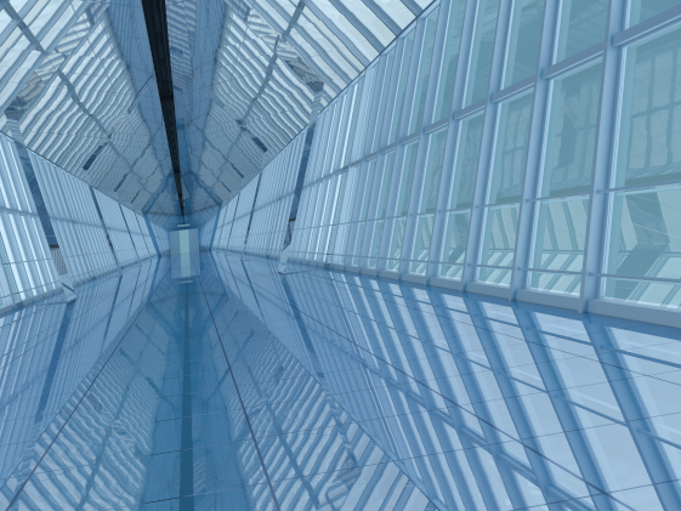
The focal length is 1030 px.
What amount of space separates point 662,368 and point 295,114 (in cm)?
2675

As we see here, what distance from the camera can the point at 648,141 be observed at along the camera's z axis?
31946 millimetres

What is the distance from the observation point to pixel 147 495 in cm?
461

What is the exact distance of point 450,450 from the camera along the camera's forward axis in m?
4.66

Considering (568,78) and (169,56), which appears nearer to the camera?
(169,56)

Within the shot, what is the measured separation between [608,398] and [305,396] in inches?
77.1

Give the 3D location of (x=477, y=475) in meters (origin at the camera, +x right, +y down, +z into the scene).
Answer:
(0.50, 0.75, 4.21)

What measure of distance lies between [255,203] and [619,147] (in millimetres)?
17912

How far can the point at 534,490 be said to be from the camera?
153 inches

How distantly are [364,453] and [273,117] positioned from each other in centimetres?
2627

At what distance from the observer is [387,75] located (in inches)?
1413

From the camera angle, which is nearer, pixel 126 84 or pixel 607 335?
pixel 607 335

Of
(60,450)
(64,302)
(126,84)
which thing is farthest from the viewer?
(64,302)

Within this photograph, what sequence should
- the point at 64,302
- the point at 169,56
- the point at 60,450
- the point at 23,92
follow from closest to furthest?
1. the point at 60,450
2. the point at 169,56
3. the point at 23,92
4. the point at 64,302

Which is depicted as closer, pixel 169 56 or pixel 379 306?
pixel 379 306

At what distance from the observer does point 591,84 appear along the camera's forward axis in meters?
30.8

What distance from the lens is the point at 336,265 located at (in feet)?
80.1

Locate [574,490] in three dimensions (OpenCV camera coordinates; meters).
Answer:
(0.78, 0.73, 3.82)

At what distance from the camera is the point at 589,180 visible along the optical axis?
29.3 meters

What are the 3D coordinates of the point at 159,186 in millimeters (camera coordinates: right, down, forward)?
(-8939, -3358, 53180)

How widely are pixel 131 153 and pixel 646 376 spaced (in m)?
29.5

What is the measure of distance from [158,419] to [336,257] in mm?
18569

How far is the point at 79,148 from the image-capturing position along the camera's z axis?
33604 mm
